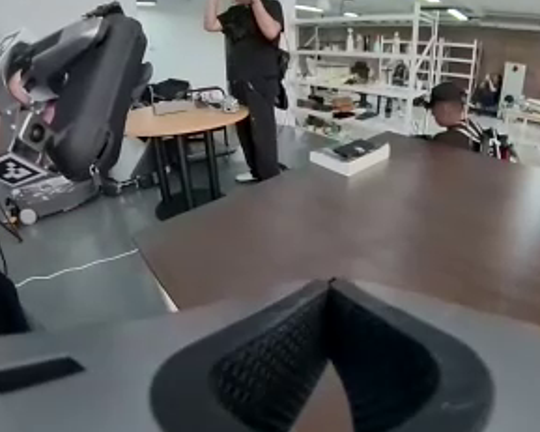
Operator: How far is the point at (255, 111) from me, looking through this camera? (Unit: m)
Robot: ~2.04 m
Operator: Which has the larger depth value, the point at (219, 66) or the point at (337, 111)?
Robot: the point at (219, 66)
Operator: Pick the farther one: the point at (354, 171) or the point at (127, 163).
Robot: the point at (127, 163)
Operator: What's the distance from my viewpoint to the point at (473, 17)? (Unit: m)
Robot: ~4.44 m
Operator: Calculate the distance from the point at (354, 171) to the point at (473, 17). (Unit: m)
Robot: ~7.19 m
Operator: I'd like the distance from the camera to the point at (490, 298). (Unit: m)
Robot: ~0.43 m
